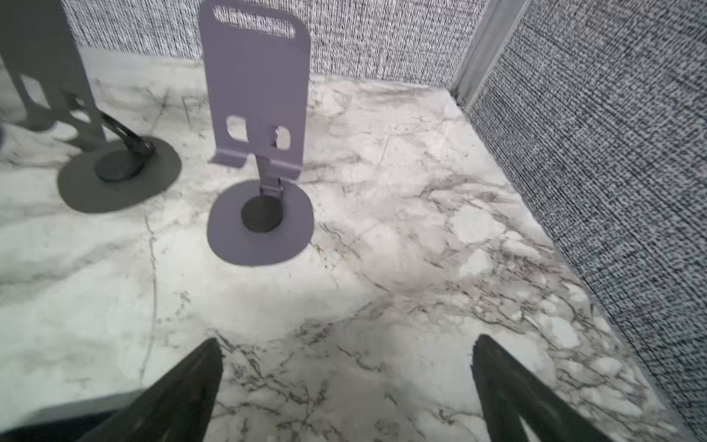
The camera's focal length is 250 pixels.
With respect to the gripper tips, the lateral displacement of the purple stand @ (256, 63) is 0.044 m left.
As shown by the wrist cam, the gripper reaches the purple stand @ (256, 63) in aim by moving up.
